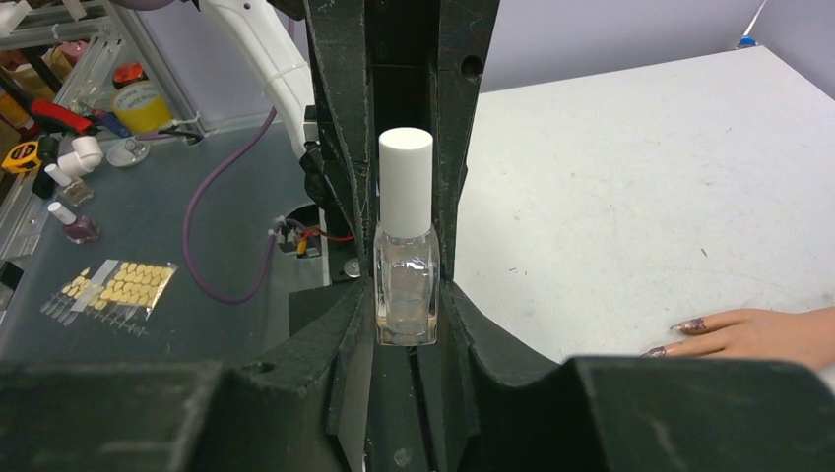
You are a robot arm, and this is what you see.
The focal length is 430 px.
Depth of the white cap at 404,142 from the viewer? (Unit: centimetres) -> 11.7 centimetres
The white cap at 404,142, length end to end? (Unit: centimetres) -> 3.2 centimetres
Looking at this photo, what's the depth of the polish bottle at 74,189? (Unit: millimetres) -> 645 millimetres
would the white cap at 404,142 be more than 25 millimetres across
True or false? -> false
